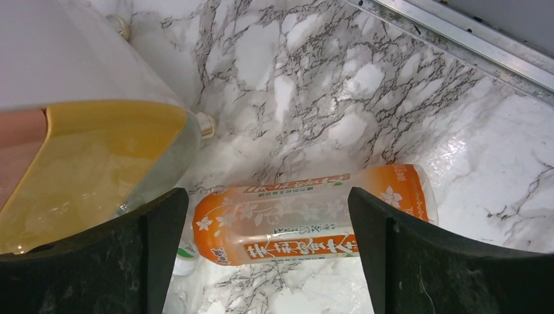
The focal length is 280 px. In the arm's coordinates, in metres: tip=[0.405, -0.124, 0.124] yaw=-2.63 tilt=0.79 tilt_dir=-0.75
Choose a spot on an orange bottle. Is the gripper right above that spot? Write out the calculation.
Orange bottle: at (281, 220)
Spot straight below the gripper: (305, 164)
Offset right in the picture ~ -0.006 m
Offset up in the picture ~ -0.032 m
Picture right, in the arm's axes = (cos(yaw), sin(yaw)) = (cos(-2.63), sin(-2.63)) = (-0.872, -0.490)
Picture up, in the arm's axes = (-sin(yaw), cos(yaw)) = (0.490, -0.872)
Move = offset right * picture right + offset up * picture up = -0.006 * (-0.872, -0.490) + (-0.032) * (0.490, -0.872) = (-0.010, 0.031) m
Goal = tip + move = (0.405, -0.124) + (-0.010, 0.031) = (0.395, -0.093) m
Distance to move = sqrt((-0.010)**2 + 0.031**2) = 0.033 m
Lined up (within 0.02 m)? 0.033 >= 0.02, so no
